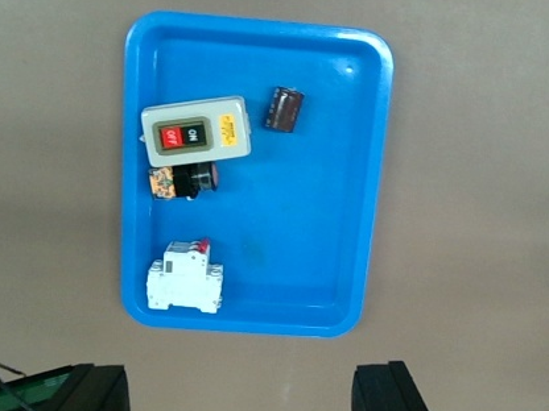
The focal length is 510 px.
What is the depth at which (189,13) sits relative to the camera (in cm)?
48.7

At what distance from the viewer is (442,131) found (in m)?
0.548

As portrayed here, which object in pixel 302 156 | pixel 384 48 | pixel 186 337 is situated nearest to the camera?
pixel 384 48

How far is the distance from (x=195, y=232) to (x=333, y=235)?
15.3 centimetres

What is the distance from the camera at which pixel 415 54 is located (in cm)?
52.7

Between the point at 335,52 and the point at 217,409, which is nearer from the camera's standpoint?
the point at 335,52

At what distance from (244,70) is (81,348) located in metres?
0.376

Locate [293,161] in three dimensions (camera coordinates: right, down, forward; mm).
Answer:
(20, -48, 552)

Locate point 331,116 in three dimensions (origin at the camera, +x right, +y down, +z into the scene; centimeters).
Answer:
(6.0, -9.4, 54.0)

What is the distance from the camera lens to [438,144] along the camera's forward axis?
1.810 feet

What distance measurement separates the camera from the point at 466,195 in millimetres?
568

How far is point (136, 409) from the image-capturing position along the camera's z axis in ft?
2.062

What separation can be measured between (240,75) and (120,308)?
0.299m

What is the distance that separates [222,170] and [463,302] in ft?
1.054

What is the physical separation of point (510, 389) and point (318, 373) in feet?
0.789

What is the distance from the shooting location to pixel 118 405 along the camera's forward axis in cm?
14.5

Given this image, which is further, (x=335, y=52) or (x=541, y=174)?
(x=541, y=174)

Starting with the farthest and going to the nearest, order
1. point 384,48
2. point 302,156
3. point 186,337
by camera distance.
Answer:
point 186,337, point 302,156, point 384,48

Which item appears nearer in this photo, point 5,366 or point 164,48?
point 164,48

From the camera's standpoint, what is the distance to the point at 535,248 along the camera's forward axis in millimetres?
586

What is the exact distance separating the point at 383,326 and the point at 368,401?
495 millimetres

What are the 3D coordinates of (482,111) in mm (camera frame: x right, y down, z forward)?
(222, -101, 544)

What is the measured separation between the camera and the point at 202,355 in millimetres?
611
